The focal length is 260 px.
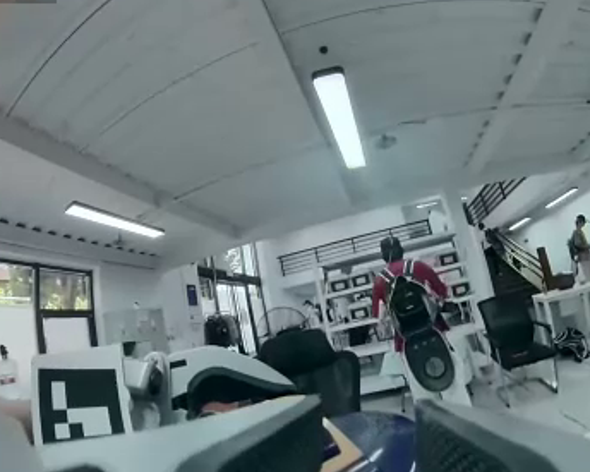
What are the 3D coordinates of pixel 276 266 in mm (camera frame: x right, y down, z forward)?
(-328, 543, 4707)

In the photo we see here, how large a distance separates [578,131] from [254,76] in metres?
4.06

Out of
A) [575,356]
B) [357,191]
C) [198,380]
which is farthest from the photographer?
[357,191]

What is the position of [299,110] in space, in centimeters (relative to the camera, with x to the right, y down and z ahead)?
(0.1, -105.9, 217.8)

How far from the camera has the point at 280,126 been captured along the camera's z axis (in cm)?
235.5

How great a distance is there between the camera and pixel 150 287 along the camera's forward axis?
4.36m

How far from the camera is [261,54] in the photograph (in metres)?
1.65

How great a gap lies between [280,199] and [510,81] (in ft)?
9.90

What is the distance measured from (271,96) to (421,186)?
8.233 feet

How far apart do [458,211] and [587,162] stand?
244.2 cm

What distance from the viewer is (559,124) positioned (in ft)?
6.96

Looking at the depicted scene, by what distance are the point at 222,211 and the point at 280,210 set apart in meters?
0.82

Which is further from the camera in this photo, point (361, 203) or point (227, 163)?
point (361, 203)

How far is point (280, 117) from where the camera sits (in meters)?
2.26

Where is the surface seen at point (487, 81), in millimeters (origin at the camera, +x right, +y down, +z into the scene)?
(1616, -1499, 1791)

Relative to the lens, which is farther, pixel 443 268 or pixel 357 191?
pixel 357 191

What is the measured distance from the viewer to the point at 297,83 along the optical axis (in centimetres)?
169.7

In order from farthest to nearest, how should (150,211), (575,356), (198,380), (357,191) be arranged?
(357,191)
(150,211)
(575,356)
(198,380)

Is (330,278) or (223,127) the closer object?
(223,127)

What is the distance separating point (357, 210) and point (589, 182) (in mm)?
3983

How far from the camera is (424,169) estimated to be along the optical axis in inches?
130.55

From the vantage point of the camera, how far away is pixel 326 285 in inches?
129.47

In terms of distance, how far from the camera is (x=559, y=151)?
2679 mm
